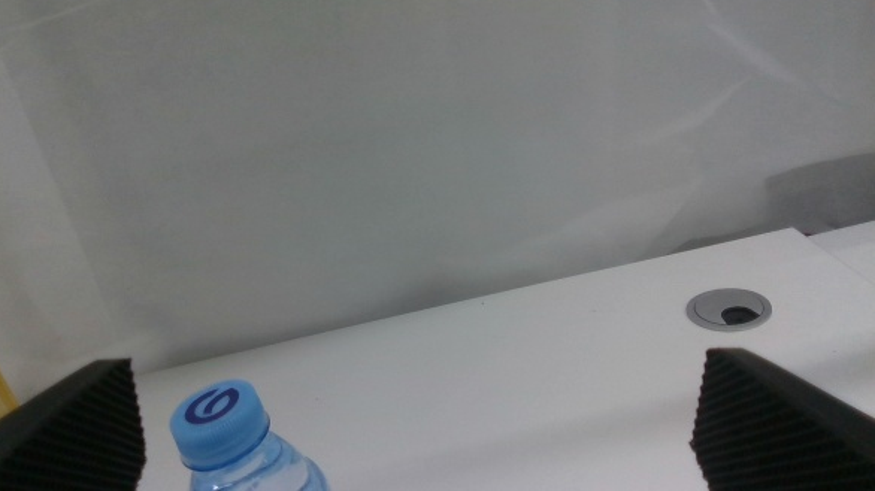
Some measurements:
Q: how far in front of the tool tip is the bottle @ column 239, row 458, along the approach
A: about 8.3cm
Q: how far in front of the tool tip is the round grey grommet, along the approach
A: about 33.4cm
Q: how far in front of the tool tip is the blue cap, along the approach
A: about 8.8cm
